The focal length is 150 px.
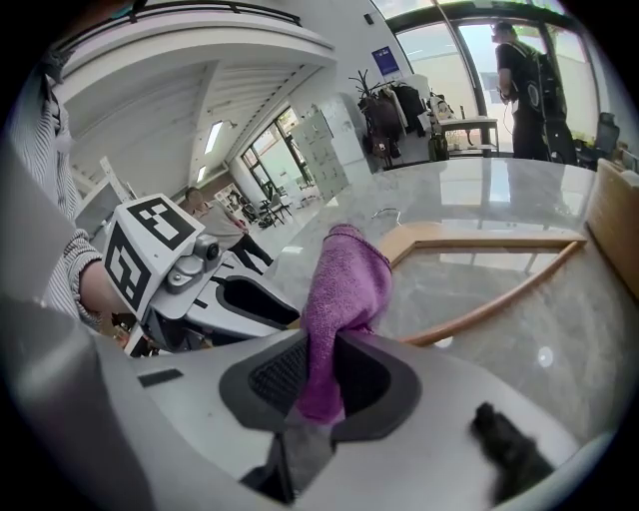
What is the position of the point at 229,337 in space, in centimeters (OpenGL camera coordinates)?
(-8.3, -7.4, -11.1)

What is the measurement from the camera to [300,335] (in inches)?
3.48

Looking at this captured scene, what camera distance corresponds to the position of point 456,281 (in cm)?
12.2

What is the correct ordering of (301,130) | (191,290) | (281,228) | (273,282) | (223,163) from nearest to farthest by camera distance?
(191,290) < (273,282) < (301,130) < (281,228) < (223,163)

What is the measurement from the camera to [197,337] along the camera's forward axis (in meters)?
0.109

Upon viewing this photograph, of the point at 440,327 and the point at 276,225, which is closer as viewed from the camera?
the point at 440,327

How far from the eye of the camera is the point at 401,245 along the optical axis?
7.15 inches

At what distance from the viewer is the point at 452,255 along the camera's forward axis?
0.475 feet

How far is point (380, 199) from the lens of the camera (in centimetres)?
32.3

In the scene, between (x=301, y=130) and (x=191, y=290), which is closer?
(x=191, y=290)

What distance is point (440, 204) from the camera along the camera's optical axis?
0.219 m

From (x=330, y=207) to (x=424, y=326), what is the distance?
36.7cm

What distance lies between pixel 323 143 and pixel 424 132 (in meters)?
1.796

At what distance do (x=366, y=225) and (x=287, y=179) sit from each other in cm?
447.9

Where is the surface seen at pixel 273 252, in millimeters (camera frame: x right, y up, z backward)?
(-958, 51, -2813)

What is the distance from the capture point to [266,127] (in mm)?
3481

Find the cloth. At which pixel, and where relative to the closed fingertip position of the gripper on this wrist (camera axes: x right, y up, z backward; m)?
[343,290], offset (0.022, 0.028, 0.004)

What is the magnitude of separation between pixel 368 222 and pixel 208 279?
0.261m
